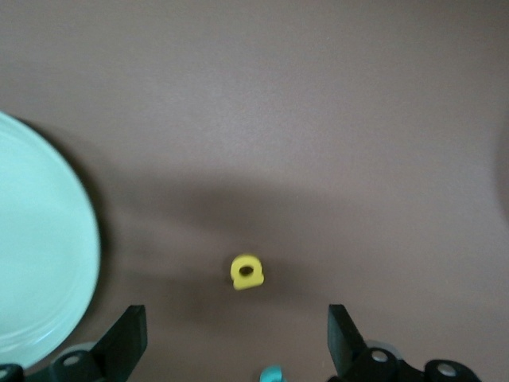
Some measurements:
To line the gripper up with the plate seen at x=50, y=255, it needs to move 14.8 cm to the left.
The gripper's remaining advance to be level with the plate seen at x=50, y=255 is 7.0 cm.
